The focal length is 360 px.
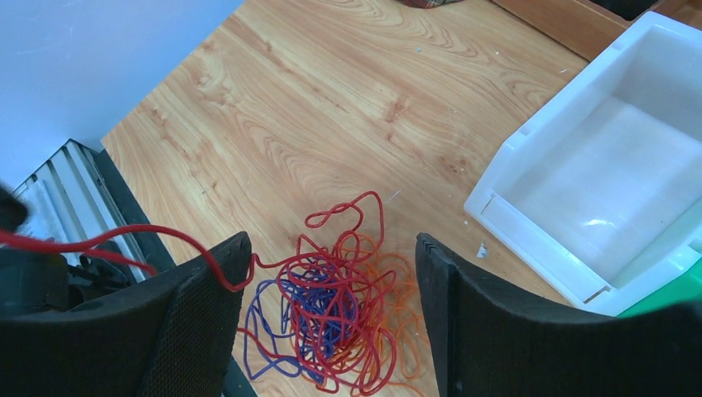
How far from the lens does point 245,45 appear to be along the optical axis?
1.592 ft

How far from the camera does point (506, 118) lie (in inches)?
13.17

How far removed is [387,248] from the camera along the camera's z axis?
1.061 ft

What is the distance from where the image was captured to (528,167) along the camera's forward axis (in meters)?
0.30

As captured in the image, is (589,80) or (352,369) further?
(352,369)

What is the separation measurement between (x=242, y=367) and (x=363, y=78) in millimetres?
323

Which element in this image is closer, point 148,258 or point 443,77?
point 443,77

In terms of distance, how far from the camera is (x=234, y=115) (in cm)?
44.3

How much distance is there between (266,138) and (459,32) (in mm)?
246

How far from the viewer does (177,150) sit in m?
0.45

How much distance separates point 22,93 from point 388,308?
537 mm

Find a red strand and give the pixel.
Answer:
(91,244)

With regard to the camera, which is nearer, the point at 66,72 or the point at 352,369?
the point at 352,369

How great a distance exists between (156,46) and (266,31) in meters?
0.18

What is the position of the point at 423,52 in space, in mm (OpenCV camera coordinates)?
(83, -159, 391)

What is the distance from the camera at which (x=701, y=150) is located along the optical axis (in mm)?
273

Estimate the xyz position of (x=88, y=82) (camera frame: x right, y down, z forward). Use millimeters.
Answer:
(-368, -162, 499)

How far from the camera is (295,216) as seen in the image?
36.5 cm

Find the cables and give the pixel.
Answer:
(331, 314)
